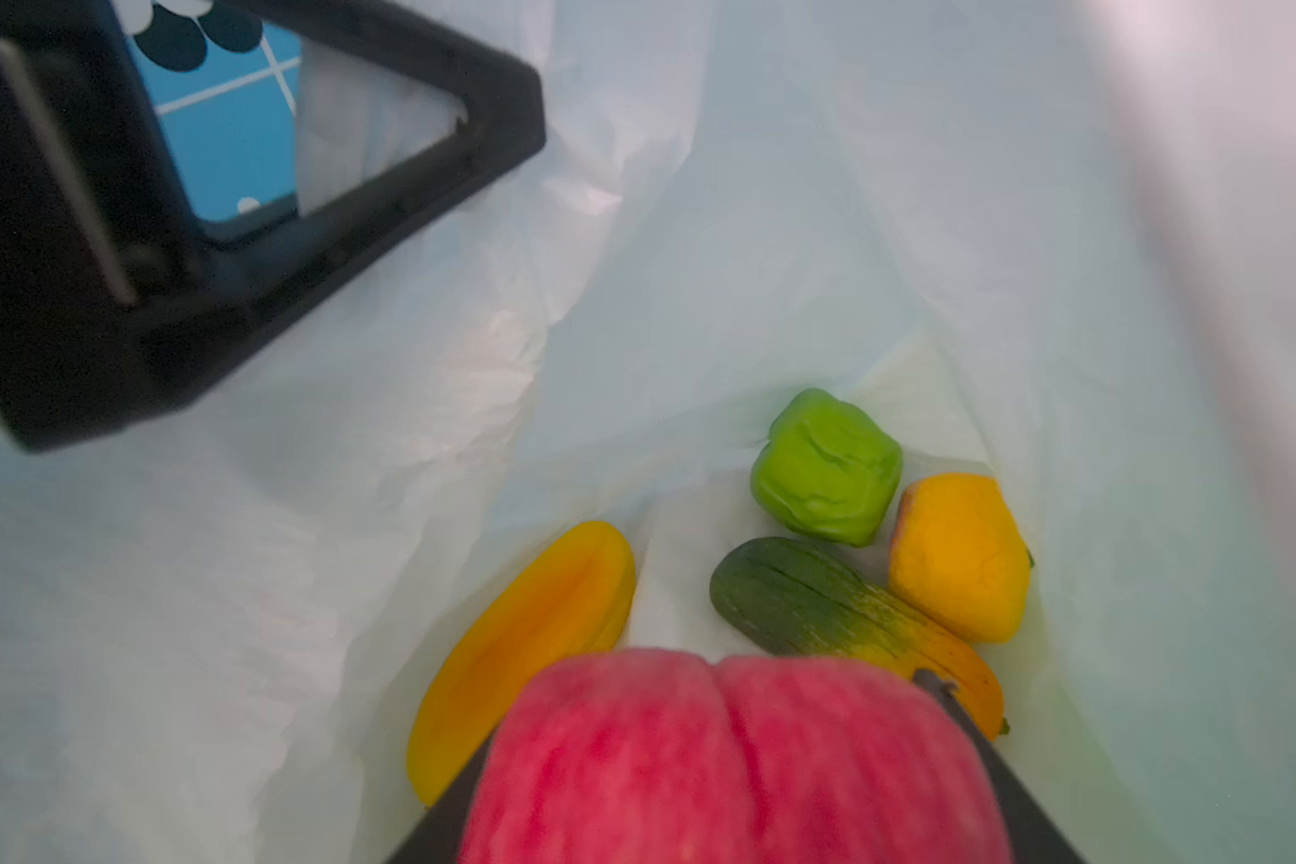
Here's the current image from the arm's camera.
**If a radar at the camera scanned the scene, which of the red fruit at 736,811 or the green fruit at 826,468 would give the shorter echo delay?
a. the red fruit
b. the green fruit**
a. the red fruit

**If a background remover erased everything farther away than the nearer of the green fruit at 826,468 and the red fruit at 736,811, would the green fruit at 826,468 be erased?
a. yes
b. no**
a. yes

